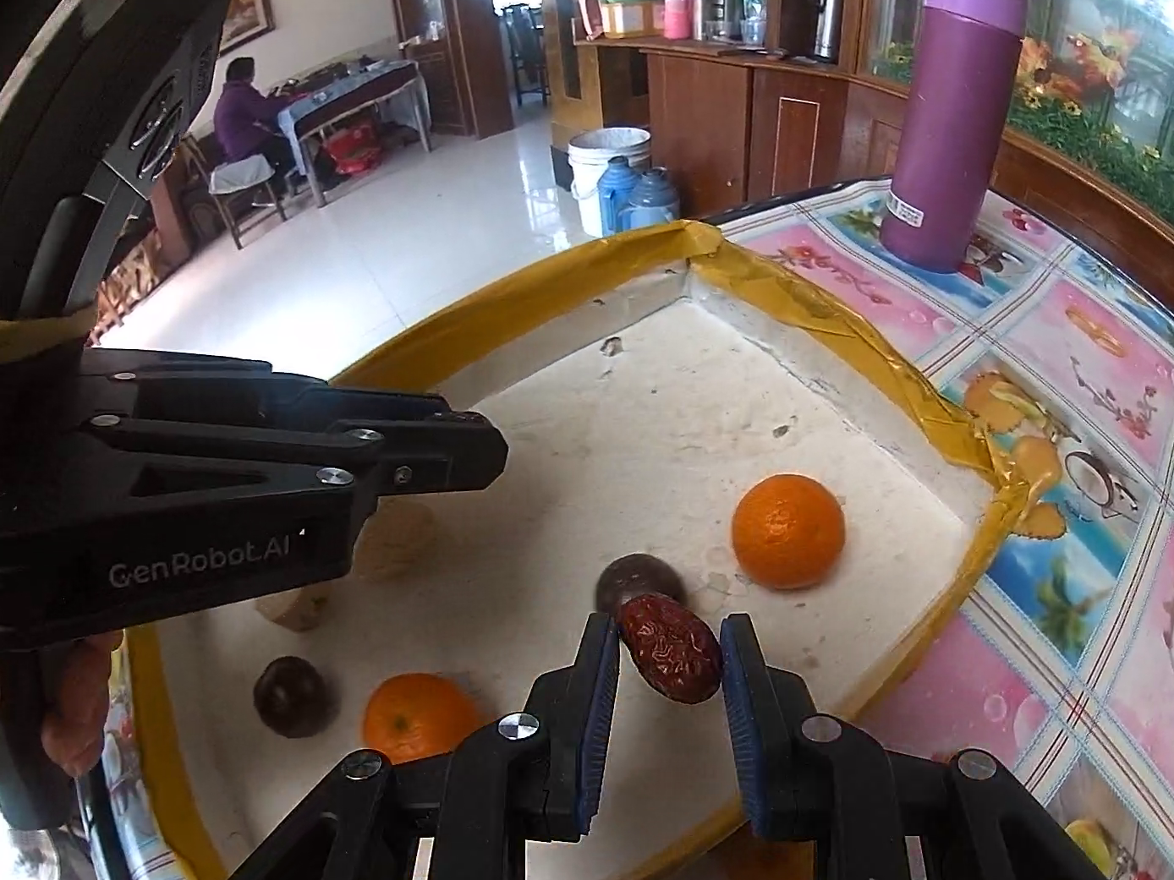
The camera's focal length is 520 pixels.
Query: Would a ruler show the red date at (673,648) as wider than 8.5 millimeters?
(A) Yes (B) No
Result: (A)
Query: Need depth of the tall purple plastic flask at (927,176) from the camera.
(A) 241 millimeters (B) 514 millimeters
Result: (A)
